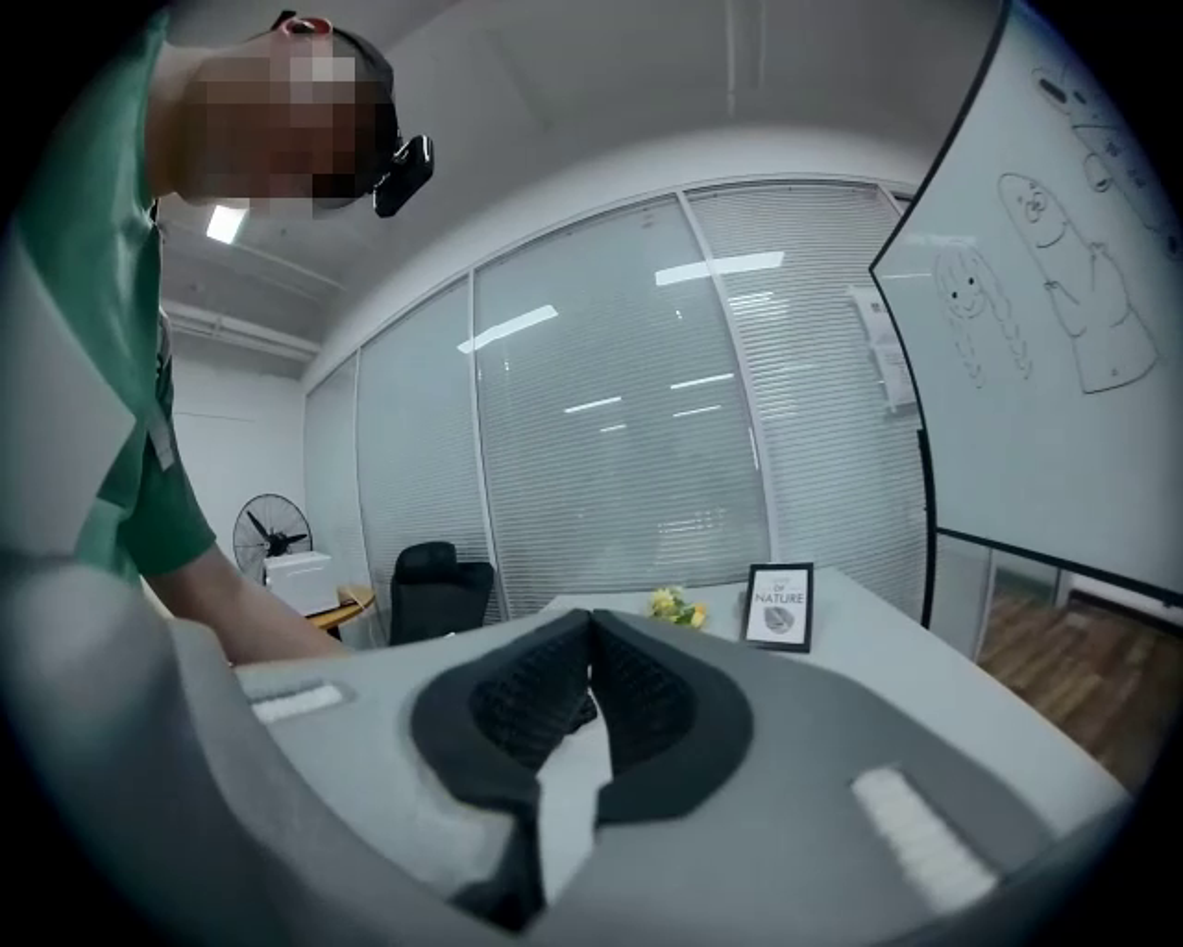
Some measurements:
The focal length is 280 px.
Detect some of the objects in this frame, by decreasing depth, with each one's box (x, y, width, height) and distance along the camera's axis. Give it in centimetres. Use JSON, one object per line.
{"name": "black office chair", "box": [388, 542, 107, 104], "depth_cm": 104.8}
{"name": "yellow flower", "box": [651, 588, 24, 28], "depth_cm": 67.7}

